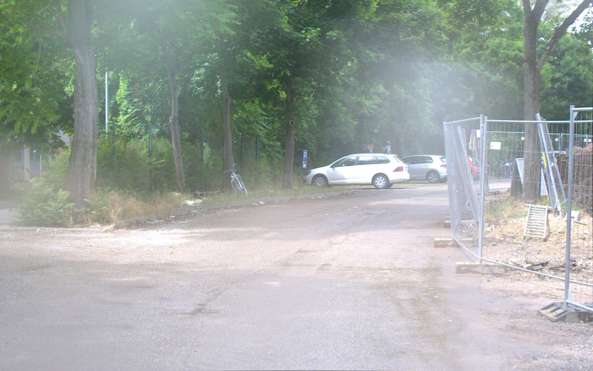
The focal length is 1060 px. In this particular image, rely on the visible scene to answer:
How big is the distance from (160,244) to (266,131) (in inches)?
969

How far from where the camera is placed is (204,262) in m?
15.1

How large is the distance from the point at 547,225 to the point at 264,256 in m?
5.75

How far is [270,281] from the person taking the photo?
1275 cm

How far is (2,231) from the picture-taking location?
2002 centimetres

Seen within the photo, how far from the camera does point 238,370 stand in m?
7.56

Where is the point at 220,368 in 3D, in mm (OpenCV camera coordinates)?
(-541, 1356, 7725)

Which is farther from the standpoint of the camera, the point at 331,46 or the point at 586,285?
the point at 331,46

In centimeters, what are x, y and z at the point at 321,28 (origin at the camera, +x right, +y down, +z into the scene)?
(79, -444, 3084)

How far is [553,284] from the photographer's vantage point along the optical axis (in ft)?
41.0

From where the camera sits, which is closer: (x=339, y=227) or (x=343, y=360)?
(x=343, y=360)

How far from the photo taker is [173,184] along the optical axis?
1107 inches

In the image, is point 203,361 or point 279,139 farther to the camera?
point 279,139

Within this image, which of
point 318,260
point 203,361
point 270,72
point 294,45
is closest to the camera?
point 203,361

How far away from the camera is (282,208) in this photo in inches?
1045

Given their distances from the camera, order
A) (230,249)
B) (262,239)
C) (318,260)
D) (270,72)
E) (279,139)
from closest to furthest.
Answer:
(318,260)
(230,249)
(262,239)
(270,72)
(279,139)

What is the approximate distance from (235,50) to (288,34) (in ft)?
5.31

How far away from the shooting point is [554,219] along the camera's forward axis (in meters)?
19.6

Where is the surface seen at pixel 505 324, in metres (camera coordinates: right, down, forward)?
(1.96, 1.31, 9.82)

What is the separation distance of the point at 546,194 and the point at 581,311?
11.9 meters

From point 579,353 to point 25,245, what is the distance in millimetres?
11312

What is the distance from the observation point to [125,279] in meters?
12.9

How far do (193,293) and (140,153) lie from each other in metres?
14.0
